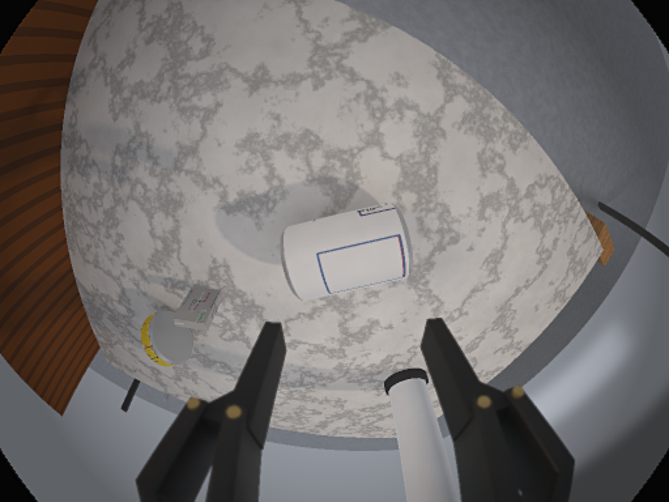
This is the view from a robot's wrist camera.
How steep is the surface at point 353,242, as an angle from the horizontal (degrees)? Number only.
40

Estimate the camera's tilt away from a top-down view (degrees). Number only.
30

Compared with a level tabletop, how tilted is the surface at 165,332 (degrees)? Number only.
90

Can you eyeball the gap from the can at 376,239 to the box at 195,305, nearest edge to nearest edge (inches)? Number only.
4.7

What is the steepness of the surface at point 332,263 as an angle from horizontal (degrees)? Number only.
20

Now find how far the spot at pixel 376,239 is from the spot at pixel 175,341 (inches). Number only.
12.4

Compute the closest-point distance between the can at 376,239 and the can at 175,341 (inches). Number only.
8.7

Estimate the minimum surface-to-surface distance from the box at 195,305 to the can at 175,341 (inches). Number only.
2.2

